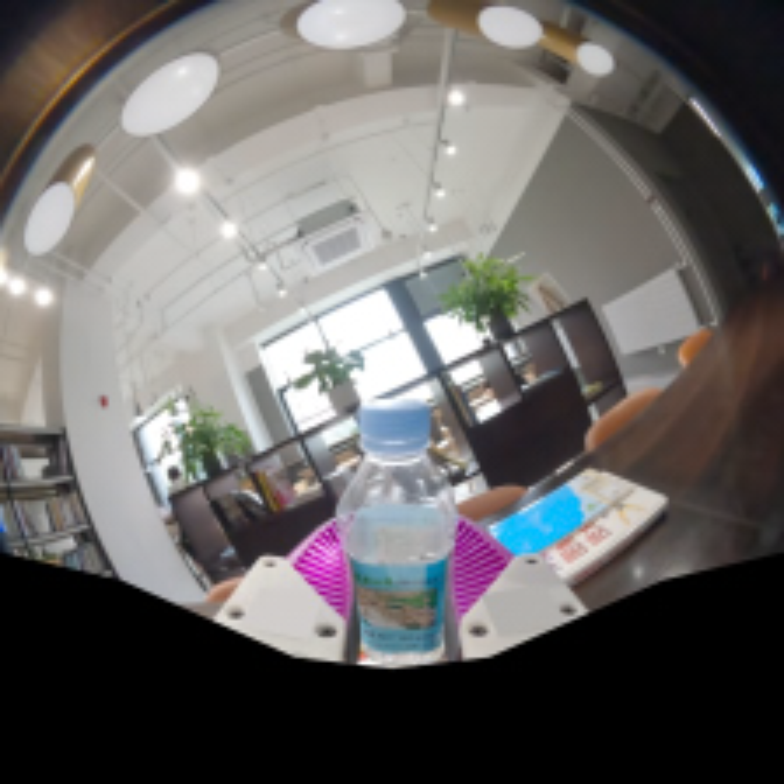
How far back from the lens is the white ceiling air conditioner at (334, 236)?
311.1 centimetres

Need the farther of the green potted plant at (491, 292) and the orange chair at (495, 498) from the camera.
the green potted plant

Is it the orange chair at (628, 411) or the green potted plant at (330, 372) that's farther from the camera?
the green potted plant

